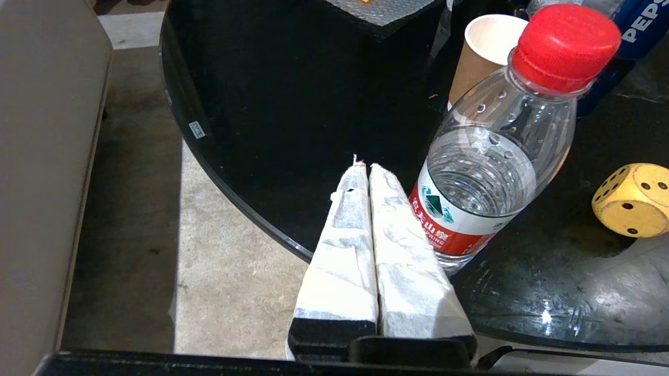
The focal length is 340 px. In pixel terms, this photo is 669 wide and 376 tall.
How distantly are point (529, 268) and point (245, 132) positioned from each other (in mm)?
306

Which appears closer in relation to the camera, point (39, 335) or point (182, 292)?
point (39, 335)

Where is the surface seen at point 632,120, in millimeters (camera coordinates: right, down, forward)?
(354, -88, 394)

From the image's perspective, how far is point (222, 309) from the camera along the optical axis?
0.683 metres

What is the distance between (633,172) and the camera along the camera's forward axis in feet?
0.946

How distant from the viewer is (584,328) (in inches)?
10.61

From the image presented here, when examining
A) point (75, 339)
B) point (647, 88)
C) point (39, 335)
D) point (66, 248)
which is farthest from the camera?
point (75, 339)

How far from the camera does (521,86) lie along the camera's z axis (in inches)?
5.43

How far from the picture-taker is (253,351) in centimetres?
64.7

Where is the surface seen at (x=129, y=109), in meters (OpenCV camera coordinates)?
(-0.580, -0.243, 0.955)

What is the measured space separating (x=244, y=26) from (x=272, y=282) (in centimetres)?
48.7

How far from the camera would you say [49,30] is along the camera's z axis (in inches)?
23.50

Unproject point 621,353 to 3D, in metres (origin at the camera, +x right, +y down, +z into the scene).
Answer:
(0.227, 0.124, 0.263)

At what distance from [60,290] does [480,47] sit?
670 millimetres

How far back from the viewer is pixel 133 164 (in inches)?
33.77

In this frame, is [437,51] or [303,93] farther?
[437,51]

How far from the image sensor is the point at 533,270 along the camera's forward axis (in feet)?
0.963

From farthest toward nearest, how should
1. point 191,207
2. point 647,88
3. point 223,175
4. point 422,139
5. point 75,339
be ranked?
1. point 191,207
2. point 75,339
3. point 647,88
4. point 422,139
5. point 223,175

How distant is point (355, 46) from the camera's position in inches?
17.81

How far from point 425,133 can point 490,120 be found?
22.6 centimetres

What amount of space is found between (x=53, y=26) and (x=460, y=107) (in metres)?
0.767

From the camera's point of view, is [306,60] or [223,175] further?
[306,60]

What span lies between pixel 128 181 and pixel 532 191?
89.8cm
